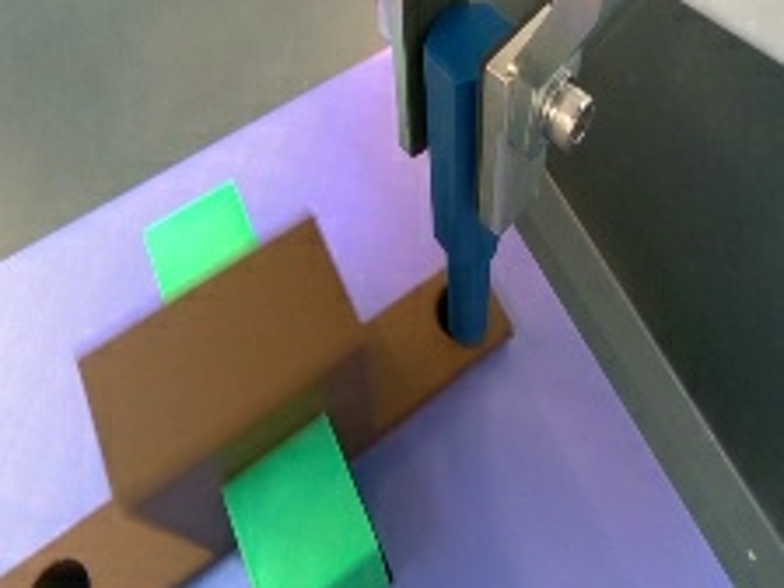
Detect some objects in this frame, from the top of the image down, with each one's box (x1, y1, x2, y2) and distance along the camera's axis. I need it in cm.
- green block: [144, 182, 259, 301], 17.0 cm
- brown block: [80, 220, 364, 553], 12.4 cm
- brown block: [332, 273, 511, 458], 20.3 cm

